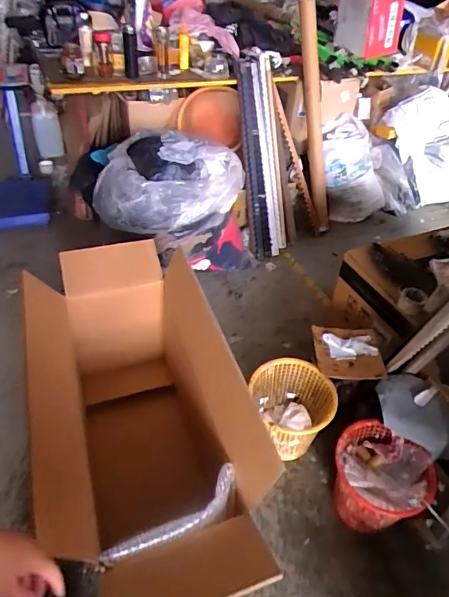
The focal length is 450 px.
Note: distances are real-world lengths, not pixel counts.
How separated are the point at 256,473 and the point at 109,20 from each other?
2.33m

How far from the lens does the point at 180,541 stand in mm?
942

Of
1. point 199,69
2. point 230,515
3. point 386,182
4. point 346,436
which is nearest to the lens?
point 230,515

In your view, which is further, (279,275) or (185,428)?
(279,275)

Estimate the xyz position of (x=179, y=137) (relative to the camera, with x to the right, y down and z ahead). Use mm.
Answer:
(-186, -665, 1854)

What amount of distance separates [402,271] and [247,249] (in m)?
0.83

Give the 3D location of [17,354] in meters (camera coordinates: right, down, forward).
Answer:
(-0.767, 0.206, 1.738)

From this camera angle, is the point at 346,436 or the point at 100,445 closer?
the point at 346,436

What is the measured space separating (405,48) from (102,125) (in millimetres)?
1712

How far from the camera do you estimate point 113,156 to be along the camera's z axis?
6.325 ft

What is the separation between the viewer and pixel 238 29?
213.1cm

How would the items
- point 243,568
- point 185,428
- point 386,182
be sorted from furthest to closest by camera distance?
point 386,182 > point 185,428 > point 243,568

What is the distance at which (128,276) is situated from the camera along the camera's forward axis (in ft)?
4.96

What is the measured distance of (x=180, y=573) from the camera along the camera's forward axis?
0.89 metres

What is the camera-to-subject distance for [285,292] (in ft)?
6.86

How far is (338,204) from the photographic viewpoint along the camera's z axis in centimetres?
246.3

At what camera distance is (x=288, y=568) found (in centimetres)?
127.1

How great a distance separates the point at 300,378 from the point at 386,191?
1472 mm

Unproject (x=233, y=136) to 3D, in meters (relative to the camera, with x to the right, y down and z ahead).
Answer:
(0.046, -0.835, 2.306)

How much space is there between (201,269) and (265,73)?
942 millimetres

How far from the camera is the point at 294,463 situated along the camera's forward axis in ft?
4.88

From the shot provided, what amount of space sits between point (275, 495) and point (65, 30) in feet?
6.95

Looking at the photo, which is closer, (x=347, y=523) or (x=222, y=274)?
(x=347, y=523)
